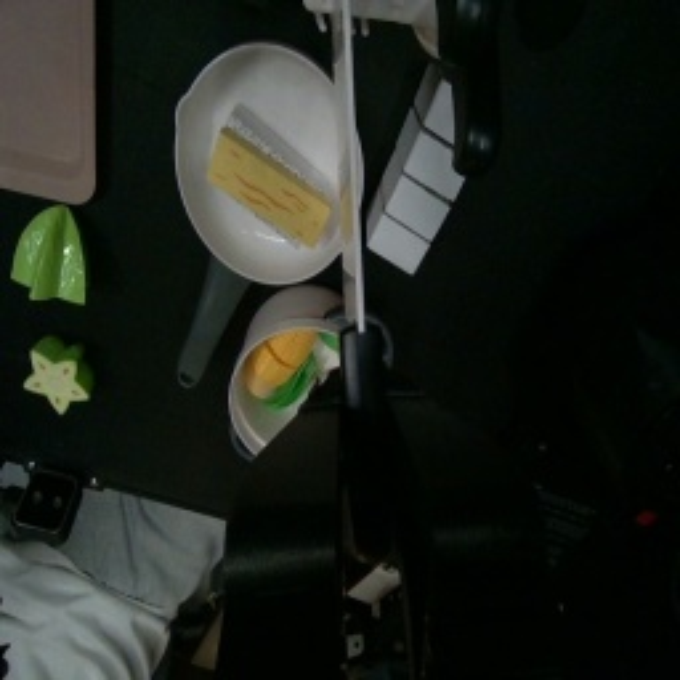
- Okay, how far behind the spot at pixel column 503, row 543 does the yellow wedge near column 264, row 160 sit? A rough figure will do. Don't use digits.
- One hundred seventy-five millimetres
- Not the pixel distance, the real one: how far is the spot at pixel column 258, row 548 from the yellow wedge near column 264, row 160? A rough figure will do. Don't use digits.
- Two hundred seven millimetres
- Could you estimate how far the spot at pixel column 17, row 142 is from the camera? A rough figure will do. Don't use digits.
- Two hundred sixty-six millimetres
- Please tell me the depth of the spot at pixel column 65, row 235 as seen from the camera. A rough figure will do. Don't use digits.
- Two hundred eighty-one millimetres
- Depth to the spot at pixel column 280, row 62, please. A rough figure will do. Don't use digits.
- Two hundred forty-four millimetres
